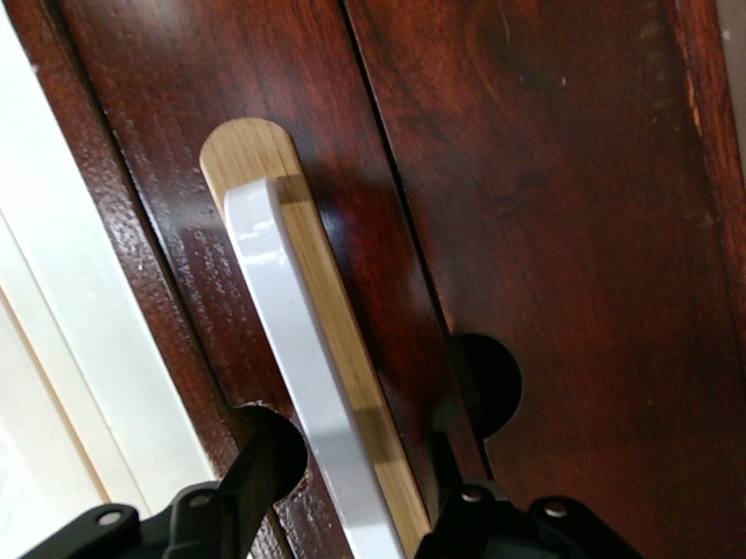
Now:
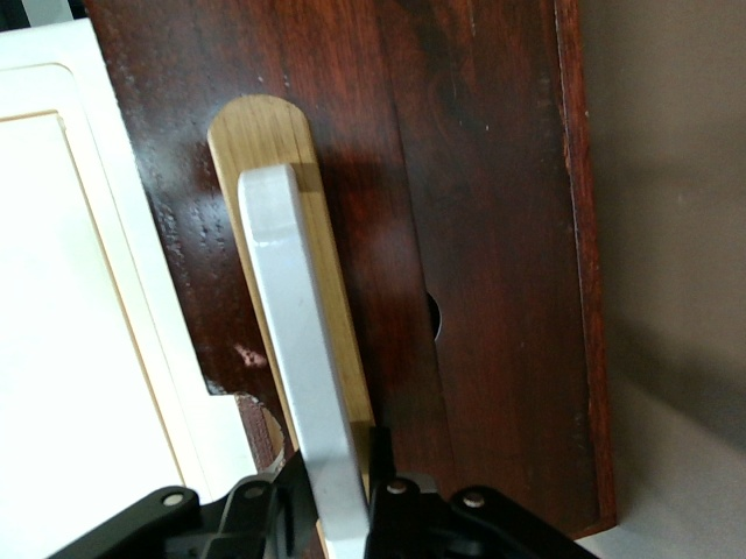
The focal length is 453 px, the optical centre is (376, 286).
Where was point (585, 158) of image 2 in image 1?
[724, 107]
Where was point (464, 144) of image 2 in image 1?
[531, 112]
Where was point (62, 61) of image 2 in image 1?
out of view
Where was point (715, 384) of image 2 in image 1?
out of view
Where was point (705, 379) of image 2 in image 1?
out of view
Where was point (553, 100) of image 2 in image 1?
[664, 22]
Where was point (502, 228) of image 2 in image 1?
[603, 232]
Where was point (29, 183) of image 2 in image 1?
out of view
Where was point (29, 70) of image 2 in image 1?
out of view
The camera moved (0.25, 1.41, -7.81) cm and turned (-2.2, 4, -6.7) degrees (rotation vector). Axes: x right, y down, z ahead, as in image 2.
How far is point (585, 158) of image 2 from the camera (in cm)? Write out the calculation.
In image 1: (724, 107)
Lens distortion: small
Without the rotation = (724, 107) rotated by (2.2, -4, 6.7) degrees = (699, 135)
Shift in x = 699 − 585 = 114 px
Pixels from centre = 699 − 376 = 323 px
Depth = (focal length × move right − pixels from centre × move ahead) ÷ shift = (453 × 0.25 − 323 × (-7.81)) ÷ 114 = (113.25 − (-2522.63)) ÷ 114 = 2635.88 ÷ 114 = 23.1 cm
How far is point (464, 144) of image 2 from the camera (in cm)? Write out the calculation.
In image 1: (531, 112)
Lens distortion: small
Without the rotation = (531, 112) rotated by (2.2, -4, 6.7) degrees = (518, 113)
Shift in x = 518 − 464 = 54 px
Pixels from centre = 518 − 376 = 142 px
Depth = (focal length × move right − pixels from centre × move ahead) ÷ shift = (453 × 0.25 − 142 × (-7.81)) ÷ 54 = (113.25 − (-1109.02)) ÷ 54 = 1222.27 ÷ 54 = 22.6 cm
